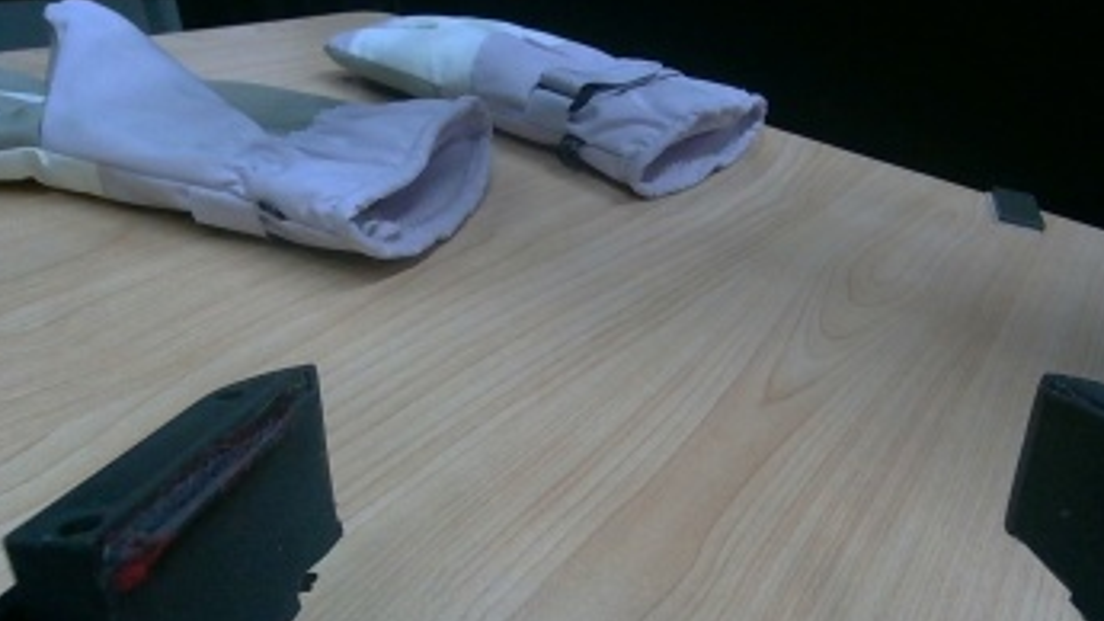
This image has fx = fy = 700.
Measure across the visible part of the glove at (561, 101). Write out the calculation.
Actual size: about 23.6 cm
Opposite edges: (344, 32), (738, 157)
Apparent size = sqrt((738 - 344)^2 + (157 - 32)^2) = 413 px
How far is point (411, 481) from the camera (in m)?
0.169
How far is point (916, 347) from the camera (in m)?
0.244
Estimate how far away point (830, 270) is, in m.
0.282
